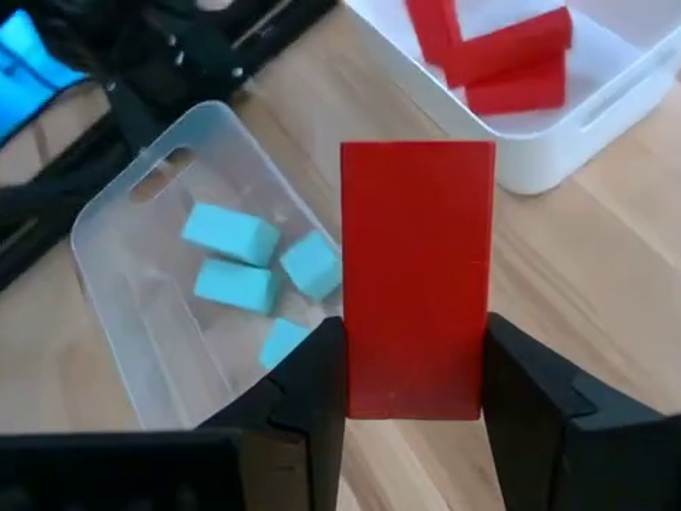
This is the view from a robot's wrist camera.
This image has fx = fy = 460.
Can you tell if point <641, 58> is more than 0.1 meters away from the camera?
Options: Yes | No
Yes
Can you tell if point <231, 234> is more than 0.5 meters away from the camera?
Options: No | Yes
No
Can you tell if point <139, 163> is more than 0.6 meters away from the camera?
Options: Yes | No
No
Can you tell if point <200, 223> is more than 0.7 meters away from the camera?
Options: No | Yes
No
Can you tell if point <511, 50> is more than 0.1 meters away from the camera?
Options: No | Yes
Yes
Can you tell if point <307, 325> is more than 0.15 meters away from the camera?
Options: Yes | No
Yes
